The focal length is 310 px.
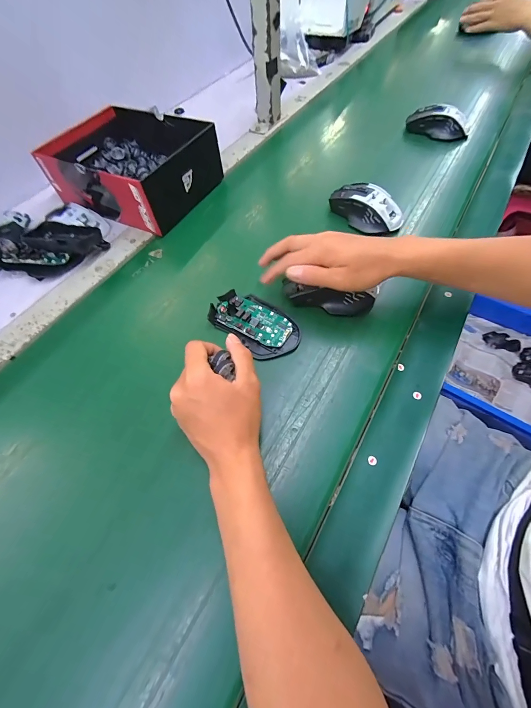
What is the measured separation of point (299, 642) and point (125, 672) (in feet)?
0.452

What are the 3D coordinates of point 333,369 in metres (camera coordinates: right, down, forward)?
(0.076, 0.017, 0.345)

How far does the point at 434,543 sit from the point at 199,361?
0.369 metres

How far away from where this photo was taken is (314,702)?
185 mm

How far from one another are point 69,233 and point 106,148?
0.732 feet

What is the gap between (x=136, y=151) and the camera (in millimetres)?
567

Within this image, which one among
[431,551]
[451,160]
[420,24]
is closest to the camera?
[431,551]

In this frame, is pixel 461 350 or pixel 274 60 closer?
pixel 274 60

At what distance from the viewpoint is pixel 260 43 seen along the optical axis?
1.746 ft

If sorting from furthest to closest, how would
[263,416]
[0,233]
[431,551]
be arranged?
[0,233] > [431,551] > [263,416]

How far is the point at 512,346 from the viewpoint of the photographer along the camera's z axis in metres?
0.946

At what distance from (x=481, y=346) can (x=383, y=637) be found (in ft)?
2.912

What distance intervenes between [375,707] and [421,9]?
169.7 centimetres

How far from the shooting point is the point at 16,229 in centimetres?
45.7

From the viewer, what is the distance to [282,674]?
0.630 ft

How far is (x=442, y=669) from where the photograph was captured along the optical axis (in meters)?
0.343

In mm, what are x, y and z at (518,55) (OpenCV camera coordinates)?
(631, -746, 756)

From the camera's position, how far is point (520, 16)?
2.386 feet

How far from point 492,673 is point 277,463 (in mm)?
310

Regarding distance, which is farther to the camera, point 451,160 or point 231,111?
point 231,111

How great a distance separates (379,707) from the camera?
0.193 m

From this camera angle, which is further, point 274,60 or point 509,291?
point 274,60

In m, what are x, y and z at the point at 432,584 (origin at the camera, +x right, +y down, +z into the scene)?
(0.196, 0.270, 0.368)
